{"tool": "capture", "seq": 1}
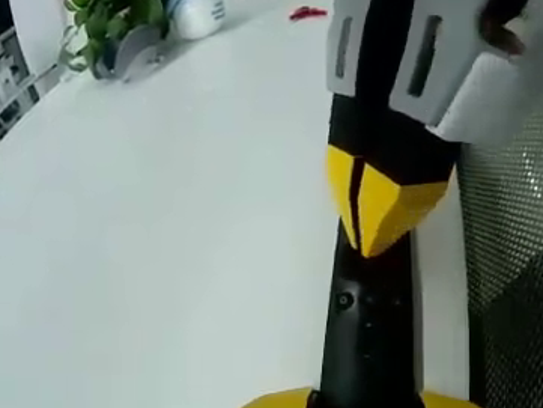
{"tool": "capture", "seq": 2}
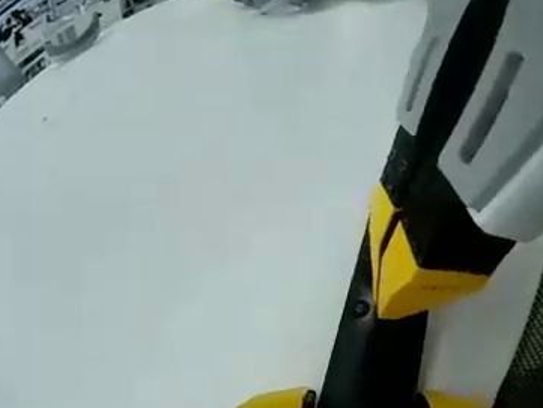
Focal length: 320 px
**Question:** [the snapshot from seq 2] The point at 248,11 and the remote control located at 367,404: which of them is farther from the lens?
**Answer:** the point at 248,11

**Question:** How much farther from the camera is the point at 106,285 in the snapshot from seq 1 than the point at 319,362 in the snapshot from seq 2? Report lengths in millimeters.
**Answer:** 66mm

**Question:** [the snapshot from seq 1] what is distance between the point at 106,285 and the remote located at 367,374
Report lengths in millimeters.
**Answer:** 177mm

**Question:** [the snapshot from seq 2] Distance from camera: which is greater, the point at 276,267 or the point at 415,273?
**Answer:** the point at 276,267

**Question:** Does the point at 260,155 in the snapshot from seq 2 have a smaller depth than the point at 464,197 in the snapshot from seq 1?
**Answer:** no

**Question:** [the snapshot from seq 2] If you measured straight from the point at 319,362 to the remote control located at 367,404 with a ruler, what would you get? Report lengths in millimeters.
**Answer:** 39mm

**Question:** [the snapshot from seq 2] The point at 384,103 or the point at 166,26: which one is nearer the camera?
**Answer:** the point at 384,103

